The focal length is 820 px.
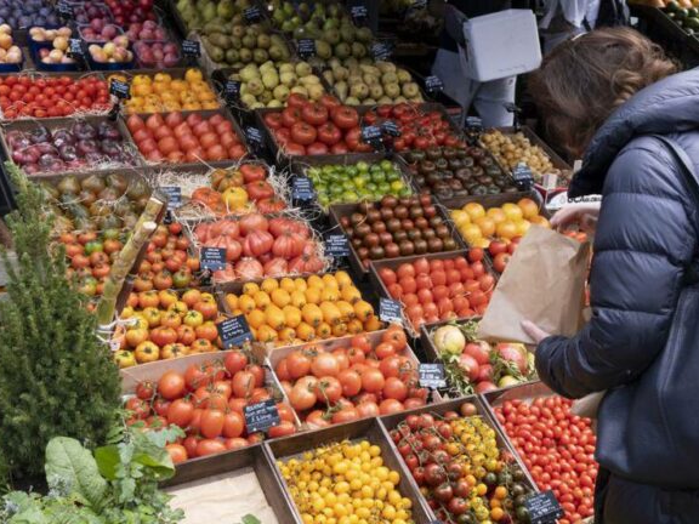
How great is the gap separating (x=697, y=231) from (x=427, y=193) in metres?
3.01

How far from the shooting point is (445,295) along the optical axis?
4.05m

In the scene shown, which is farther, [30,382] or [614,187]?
[30,382]

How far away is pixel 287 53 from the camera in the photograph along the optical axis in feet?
18.9

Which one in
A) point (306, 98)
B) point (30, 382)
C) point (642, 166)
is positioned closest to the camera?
point (642, 166)

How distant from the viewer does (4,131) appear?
178 inches

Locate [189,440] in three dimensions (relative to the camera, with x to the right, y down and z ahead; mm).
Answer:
(-591, 663, 3011)

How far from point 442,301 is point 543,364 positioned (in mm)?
1941

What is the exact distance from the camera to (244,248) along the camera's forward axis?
162 inches

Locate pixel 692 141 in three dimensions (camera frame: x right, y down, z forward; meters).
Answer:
(0.74, -0.26, 1.77)

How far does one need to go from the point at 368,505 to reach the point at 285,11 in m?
4.29

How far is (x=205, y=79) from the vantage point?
5537 mm

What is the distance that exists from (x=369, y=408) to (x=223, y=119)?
2.48 m

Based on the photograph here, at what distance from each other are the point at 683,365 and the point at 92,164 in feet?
11.8

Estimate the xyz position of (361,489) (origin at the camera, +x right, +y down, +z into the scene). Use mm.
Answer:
(41, 808, 2897)

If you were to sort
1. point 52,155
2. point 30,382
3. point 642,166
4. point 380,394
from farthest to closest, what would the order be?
point 52,155 > point 380,394 > point 30,382 > point 642,166

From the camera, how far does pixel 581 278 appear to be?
7.84ft

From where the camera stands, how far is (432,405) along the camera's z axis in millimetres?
3271

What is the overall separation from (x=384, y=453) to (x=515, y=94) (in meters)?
4.53

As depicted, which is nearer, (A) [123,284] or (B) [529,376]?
(A) [123,284]

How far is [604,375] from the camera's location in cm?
185

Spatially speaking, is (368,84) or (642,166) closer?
(642,166)

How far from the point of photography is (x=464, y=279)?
421 cm
